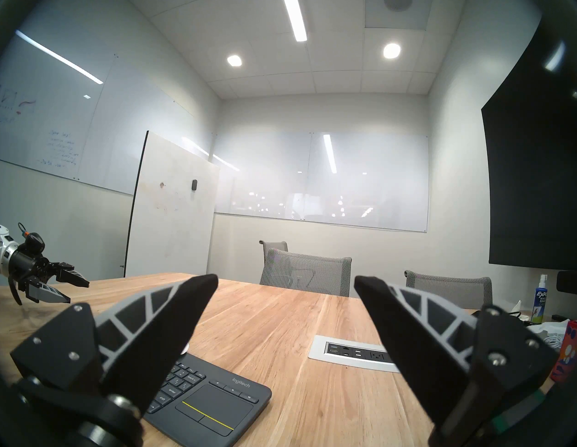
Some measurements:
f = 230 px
The nearer to the camera, of pixel (270, 206) and pixel (497, 148), is pixel (497, 148).
The estimated distance from pixel (121, 258) to pixel (245, 207) is 1645 millimeters.
In the comparison between pixel (282, 262) and pixel (121, 258), the closer to the camera is pixel (282, 262).
As far as I can tell, pixel (491, 239) is 1089 millimeters from the camera.
Of pixel (81, 336) and pixel (245, 207), the lower depth value goes to pixel (81, 336).
